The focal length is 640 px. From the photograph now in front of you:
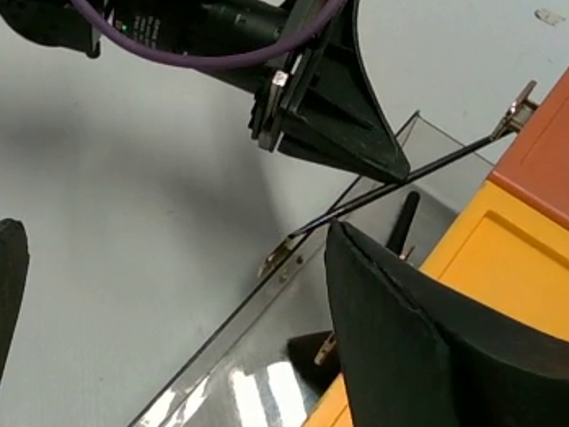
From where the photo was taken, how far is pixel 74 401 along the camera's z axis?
1.428 ft

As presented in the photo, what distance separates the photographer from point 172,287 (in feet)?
1.608

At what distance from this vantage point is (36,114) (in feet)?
1.807

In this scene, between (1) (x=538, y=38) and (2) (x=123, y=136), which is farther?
(1) (x=538, y=38)

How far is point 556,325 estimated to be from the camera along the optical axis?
259 mm

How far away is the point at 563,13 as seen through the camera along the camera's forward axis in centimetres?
72.7

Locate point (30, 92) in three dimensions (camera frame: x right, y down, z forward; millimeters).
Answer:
(-236, -112, 564)

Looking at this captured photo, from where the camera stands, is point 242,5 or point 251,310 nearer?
point 242,5

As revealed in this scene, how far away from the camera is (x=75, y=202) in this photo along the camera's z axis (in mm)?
513

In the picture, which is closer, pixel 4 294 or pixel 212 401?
pixel 4 294

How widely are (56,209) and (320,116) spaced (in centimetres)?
25.0

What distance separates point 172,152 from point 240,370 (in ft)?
0.655

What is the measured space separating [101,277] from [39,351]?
70 mm

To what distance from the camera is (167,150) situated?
0.554 metres

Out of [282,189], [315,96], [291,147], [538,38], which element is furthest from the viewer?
[538,38]

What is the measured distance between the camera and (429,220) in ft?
1.823

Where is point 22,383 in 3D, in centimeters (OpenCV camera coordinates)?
(-18.3, 11.9, 43.4)

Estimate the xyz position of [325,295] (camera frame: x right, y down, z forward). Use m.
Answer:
(0.030, 0.063, 0.506)

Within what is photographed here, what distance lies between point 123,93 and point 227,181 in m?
0.136

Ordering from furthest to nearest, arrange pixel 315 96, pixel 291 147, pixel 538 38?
1. pixel 538 38
2. pixel 291 147
3. pixel 315 96

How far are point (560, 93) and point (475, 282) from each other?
12.1 centimetres

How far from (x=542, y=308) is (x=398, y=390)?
0.591ft

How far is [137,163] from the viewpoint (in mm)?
543
